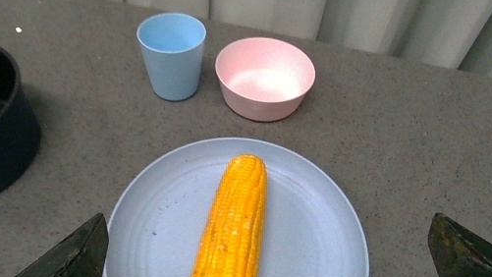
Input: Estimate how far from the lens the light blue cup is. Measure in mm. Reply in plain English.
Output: The depth is 488 mm.
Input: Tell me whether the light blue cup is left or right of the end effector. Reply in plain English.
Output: Hmm, left.
